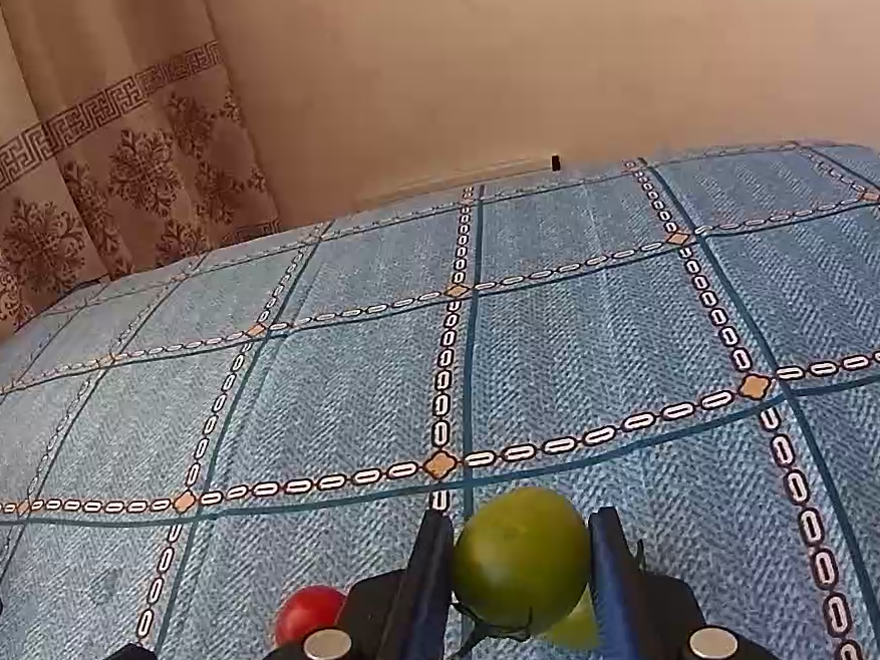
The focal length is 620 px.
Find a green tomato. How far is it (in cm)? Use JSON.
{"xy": [520, 562], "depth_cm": 10.6}
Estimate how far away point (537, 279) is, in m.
0.338
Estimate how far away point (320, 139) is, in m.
1.136
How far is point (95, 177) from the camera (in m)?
0.690
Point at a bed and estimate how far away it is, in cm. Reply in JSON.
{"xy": [878, 491], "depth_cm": 18.4}
